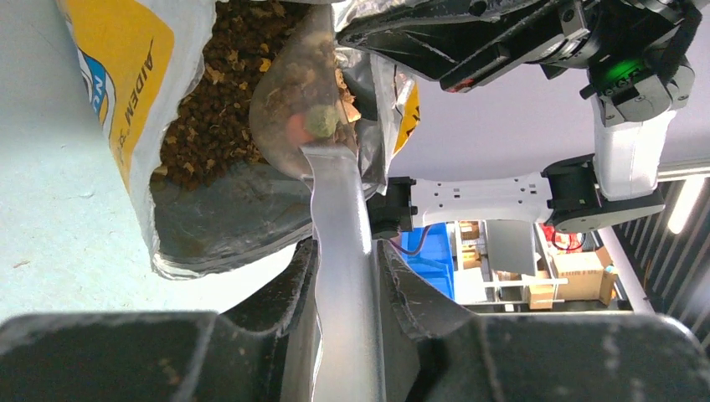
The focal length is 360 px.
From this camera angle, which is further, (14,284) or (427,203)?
(427,203)

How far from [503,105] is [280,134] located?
27.63 inches

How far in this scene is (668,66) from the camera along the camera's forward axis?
0.260 meters

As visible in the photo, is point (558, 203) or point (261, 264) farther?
point (558, 203)

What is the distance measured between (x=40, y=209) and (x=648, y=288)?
4595mm

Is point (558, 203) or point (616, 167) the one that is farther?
point (558, 203)

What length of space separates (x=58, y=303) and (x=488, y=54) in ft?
0.976

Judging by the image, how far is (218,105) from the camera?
23.7cm

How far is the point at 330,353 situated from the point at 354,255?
0.112 ft

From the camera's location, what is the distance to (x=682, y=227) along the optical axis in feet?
10.010

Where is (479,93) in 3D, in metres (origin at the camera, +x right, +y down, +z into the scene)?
(0.252, -0.225, 0.744)

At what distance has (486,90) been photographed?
737 mm

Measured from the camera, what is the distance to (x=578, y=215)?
18.52 inches

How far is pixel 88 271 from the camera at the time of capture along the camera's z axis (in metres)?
0.225

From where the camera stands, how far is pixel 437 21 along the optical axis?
0.205 m

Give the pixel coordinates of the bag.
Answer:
[117,59]

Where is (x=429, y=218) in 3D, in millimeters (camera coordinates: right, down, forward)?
(104, 24, 527)

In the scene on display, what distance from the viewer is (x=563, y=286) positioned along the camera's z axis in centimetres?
371.5

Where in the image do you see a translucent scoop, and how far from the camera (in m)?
(306,100), 0.159 m
